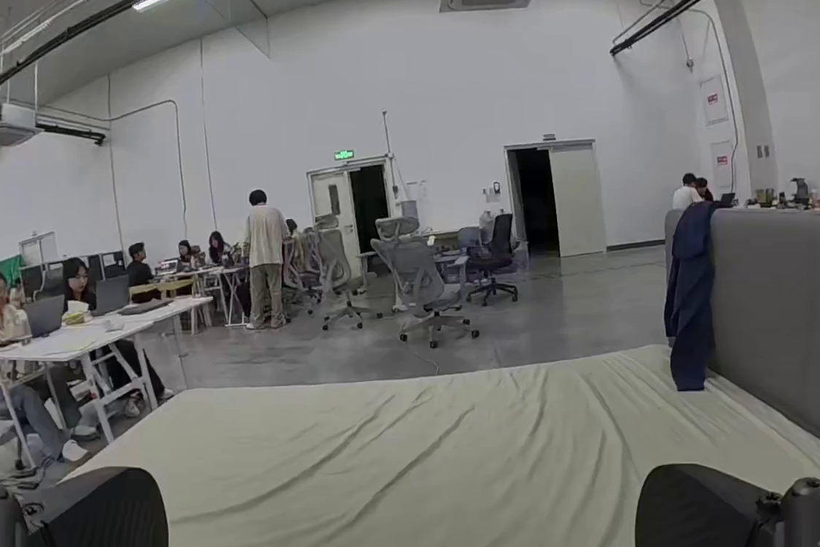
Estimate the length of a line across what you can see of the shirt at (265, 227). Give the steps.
Real span ~ 74.9 cm
Edges: (265, 204), (265, 264)
Apparent span = 264 - 204 = 60 px
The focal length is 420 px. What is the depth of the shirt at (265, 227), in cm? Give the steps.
Distance = focal length * real span / apparent span = 420 * 74.9 / 60 = 524.3 cm
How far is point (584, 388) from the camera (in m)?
1.19
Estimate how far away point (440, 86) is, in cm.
701.4
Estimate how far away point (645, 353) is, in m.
1.35
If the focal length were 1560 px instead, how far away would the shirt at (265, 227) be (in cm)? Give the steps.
Distance = focal length * real span / apparent span = 1560 * 74.9 / 60 = 1947.4 cm
